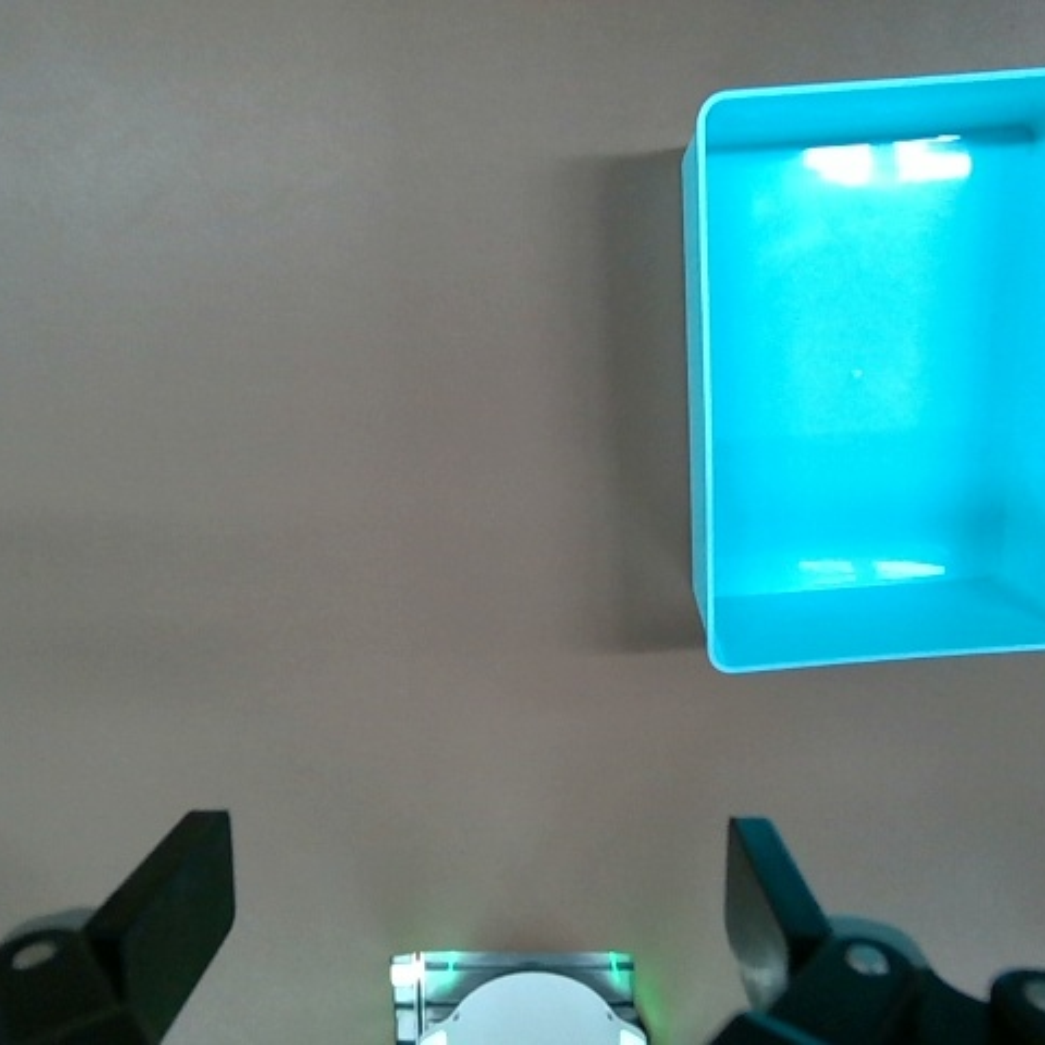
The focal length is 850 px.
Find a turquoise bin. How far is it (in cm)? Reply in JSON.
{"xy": [917, 251], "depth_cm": 54.2}
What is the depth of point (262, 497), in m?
0.576
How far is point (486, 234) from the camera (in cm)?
53.4
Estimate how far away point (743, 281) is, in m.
0.545
